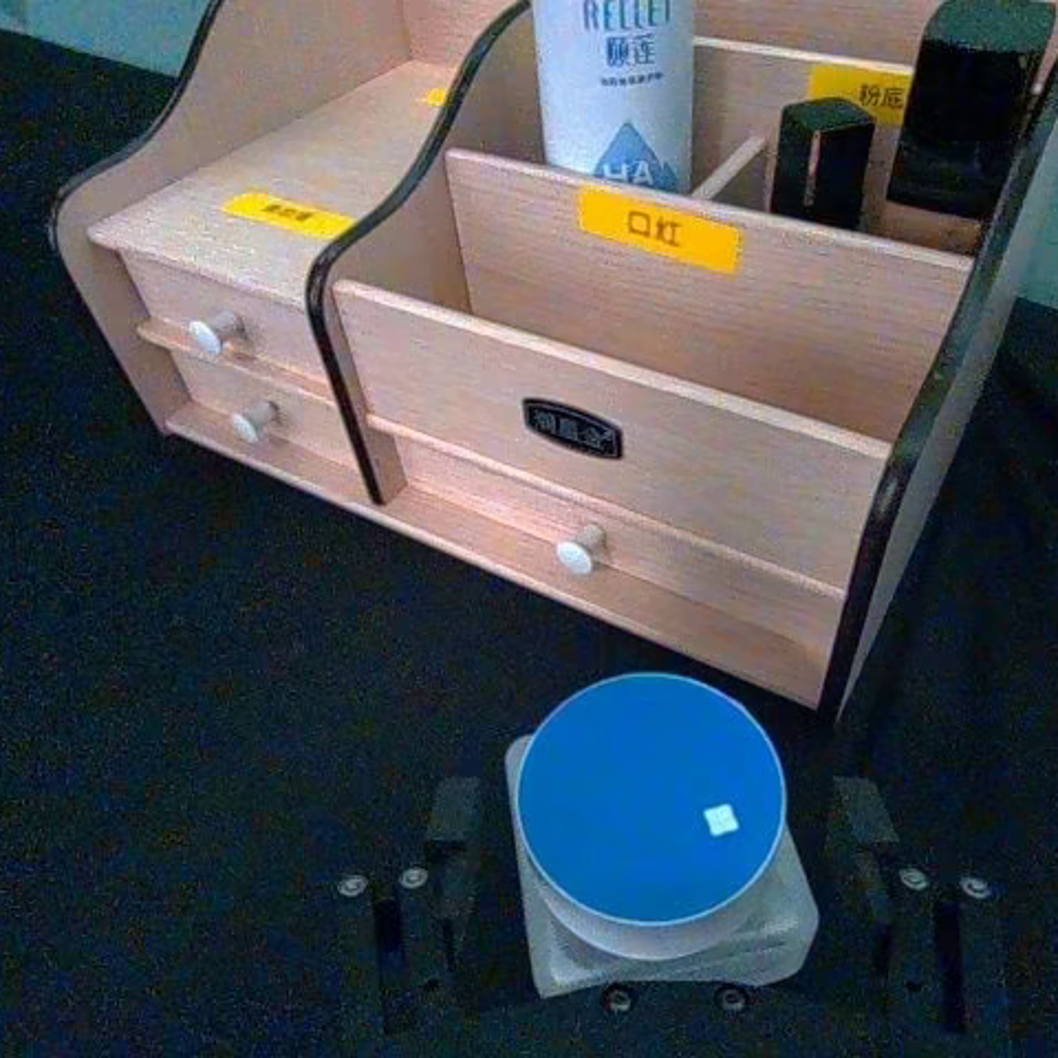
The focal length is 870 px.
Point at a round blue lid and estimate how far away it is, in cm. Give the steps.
Location: (653, 792)
Endpoints: (519, 800), (783, 800)
Size in the image = 783 - 519 = 264 px
Real size ≈ 5.1 cm
Depth = focal length × real size / size in the image = 870 × 5.1 / 264 = 16.8 cm
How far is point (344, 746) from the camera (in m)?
0.244
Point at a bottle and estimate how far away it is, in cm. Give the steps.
Location: (613, 56)
Endpoints: (541, 96), (691, 96)
Size in the image = 691 - 541 = 150 px
Real size ≈ 4.2 cm
Depth = focal length × real size / size in the image = 870 × 4.2 / 150 = 24.4 cm
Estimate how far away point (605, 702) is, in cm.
18.4
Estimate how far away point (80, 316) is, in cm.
40.4
